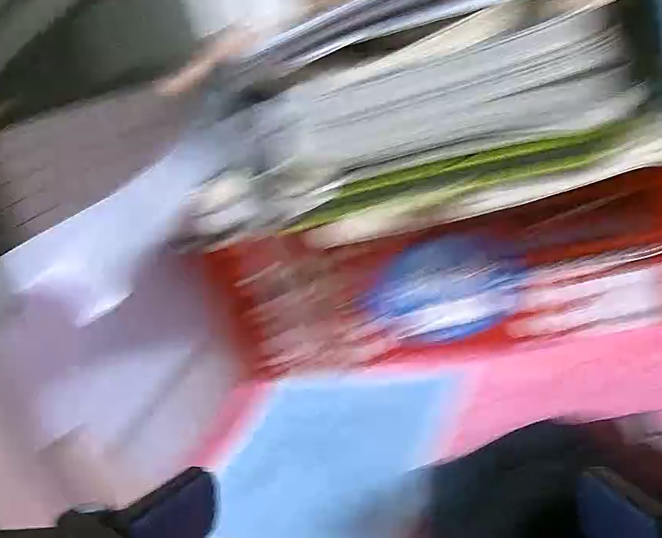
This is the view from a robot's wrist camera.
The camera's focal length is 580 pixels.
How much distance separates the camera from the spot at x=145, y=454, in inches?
roughly 15.1 inches
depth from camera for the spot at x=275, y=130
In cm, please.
roughly 37.1 centimetres
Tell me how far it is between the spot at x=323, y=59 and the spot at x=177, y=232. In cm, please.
roughly 16.8 centimetres
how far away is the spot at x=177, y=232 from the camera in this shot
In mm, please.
roughly 432 millimetres
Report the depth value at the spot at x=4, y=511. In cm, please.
roughly 29.0 centimetres
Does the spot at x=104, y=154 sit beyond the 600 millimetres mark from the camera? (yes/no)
no
